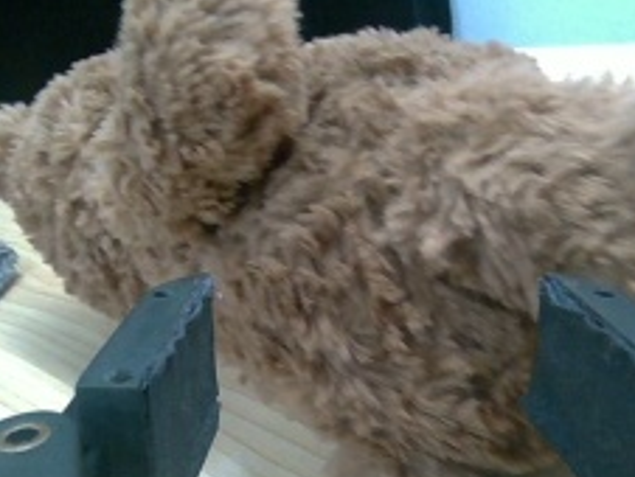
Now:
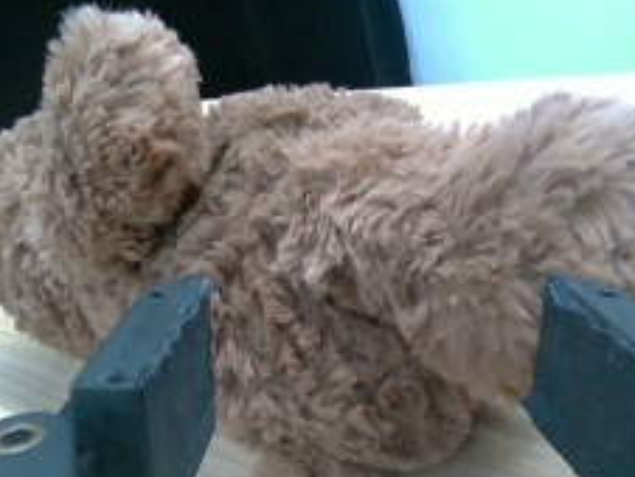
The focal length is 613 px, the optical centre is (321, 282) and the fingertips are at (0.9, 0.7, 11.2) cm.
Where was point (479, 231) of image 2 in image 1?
out of view
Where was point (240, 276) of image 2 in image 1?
[337, 246]
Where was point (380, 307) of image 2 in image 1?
[508, 289]
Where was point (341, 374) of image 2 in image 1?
[454, 363]
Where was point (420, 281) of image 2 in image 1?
[580, 262]
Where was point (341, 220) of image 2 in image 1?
[473, 184]
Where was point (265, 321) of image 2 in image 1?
[370, 298]
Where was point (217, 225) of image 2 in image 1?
[314, 186]
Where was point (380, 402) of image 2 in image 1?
[497, 397]
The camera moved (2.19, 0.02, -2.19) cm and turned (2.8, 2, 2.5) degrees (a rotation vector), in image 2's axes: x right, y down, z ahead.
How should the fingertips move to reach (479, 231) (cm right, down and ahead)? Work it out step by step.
Same point in image 1: out of view, so can't triangulate
Estimated depth ≈ 13.6 cm
Right of the camera = (x - centre x) · depth / focal length = (479 - 321) · 13.6 / 613 = 3.5 cm
Down from the camera = (y - centre y) · depth / focal length = (231 - 282) · 13.6 / 613 = -1.1 cm
From the fingertips = (right, down, depth) - fingertips = (3.5, -1.1, 13.6) - (0.9, 0.7, 11.2) = (2.6, -1.8, 2.4) cm
Between the fingers? no
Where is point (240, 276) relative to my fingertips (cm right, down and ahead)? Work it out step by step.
Same point in image 1: (337, 246)
Lens distortion: small
With the camera's turn undone = (337, 246) rotated by (-2.8, -2, -2.5) degrees = (315, 276)
Parallax in x = 315 - 240 = 75 px
Pixels from centre = 315 - 321 = -6 px
Depth = (focal length · move right - pixels from centre · move ahead) / parallax = (613 · 2.19 - (-6) · (-2.19)) / 75 = (1342.47 - 13.14) / 75 = 1329.33 / 75 = 17.7 cm
Right of the camera = (x - centre x) · depth / focal length = (240 - 321) · 17.7 / 613 = -2.3 cm
Down from the camera = (y - centre y) · depth / focal length = (276 - 282) · 17.7 / 613 = -0.2 cm
From the fingertips = (right, down, depth) - fingertips = (-2.3, -0.2, 17.7) - (0.9, 0.7, 11.2) = (-3.2, -0.9, 6.5) cm
Between the fingers? no
